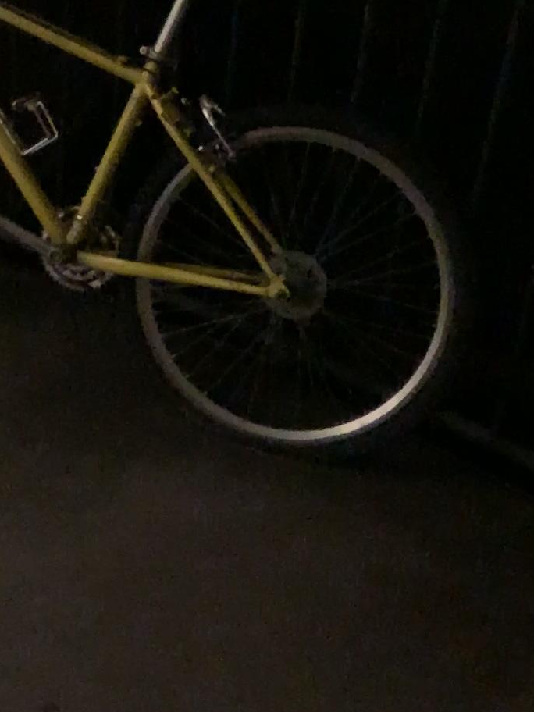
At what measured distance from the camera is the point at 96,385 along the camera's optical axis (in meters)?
2.38

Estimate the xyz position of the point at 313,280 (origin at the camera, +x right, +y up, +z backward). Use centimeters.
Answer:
(8, 14, -228)

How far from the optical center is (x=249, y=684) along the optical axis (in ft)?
6.04

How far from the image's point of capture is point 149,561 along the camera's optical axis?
6.65 ft

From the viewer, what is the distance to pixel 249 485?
7.24 feet

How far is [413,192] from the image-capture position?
84.5 inches

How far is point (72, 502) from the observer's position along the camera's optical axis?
2.12m

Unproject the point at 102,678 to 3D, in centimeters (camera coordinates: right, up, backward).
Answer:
(-24, -46, -182)

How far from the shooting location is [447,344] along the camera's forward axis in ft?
7.25

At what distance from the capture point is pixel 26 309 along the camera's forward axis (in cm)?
256

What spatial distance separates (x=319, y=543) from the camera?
2.10 meters
